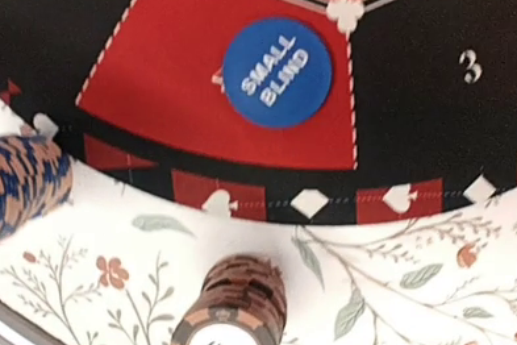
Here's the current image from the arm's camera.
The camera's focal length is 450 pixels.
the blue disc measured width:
48 millimeters
